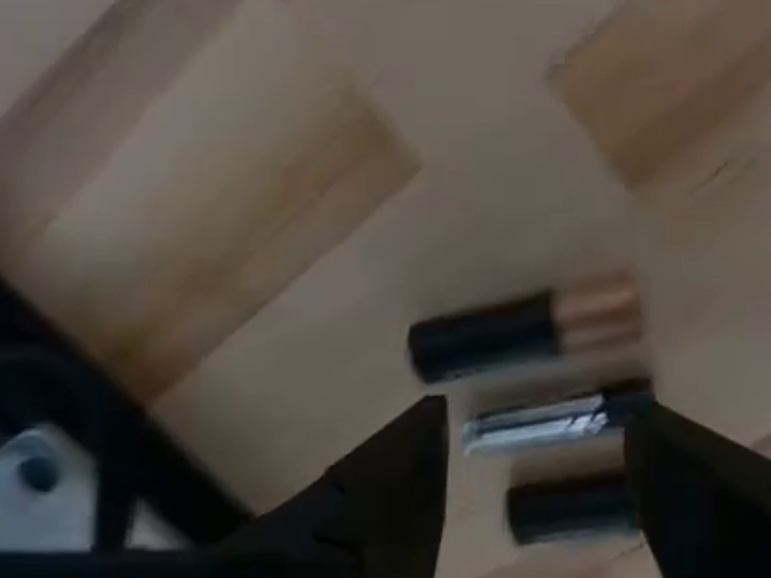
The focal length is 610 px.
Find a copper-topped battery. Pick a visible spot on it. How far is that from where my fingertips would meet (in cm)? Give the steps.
Where the fingertips would meet: at (535, 424), depth: about 11.0 cm
Copper-topped battery: at (569, 319), depth: about 12.4 cm
Forward = object depth - fingertip depth = 12.4 - 11.0 = 1.4 cm
Right of the fingertips: about 0.8 cm
Down from the fingertips: about -1.9 cm
Total distance = sqrt(forward^2 + right^2 + down^2) = sqrt(1.4^2 + 0.8^2 + (-1.9)^2) = 2.5 cm
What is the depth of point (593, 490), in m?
0.143
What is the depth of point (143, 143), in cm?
12.8
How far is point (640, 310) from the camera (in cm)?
12.8
